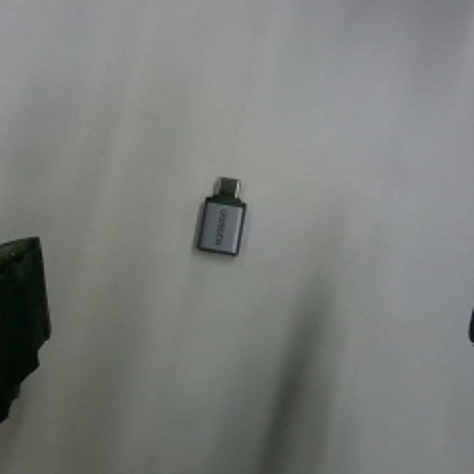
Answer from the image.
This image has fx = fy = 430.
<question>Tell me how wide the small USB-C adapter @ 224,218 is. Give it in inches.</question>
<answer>0.5in, roughly.</answer>
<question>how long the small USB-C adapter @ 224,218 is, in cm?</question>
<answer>About 2.5cm, I think.</answer>
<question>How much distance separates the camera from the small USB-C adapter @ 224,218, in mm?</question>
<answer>149mm or so.</answer>
